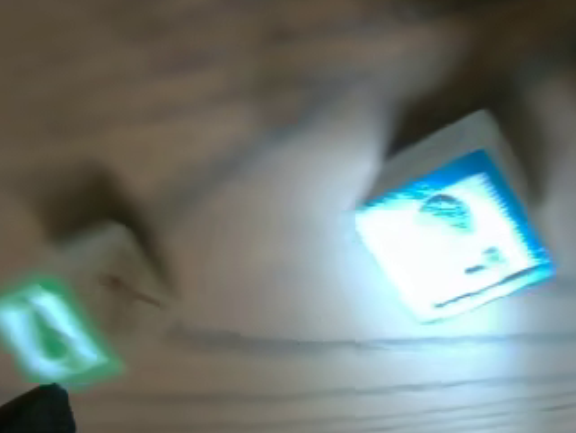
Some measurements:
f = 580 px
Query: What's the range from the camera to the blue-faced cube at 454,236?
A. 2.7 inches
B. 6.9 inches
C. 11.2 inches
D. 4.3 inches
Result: D.
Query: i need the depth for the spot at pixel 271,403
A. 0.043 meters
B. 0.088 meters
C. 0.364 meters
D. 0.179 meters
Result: D.
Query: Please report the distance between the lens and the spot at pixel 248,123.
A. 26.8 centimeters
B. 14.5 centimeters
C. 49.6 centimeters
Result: B.
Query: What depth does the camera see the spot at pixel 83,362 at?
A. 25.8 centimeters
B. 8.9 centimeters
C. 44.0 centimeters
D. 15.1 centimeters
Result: D.
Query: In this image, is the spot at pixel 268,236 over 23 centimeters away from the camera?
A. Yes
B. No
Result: B.
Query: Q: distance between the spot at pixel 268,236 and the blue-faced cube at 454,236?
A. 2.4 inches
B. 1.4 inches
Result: A.
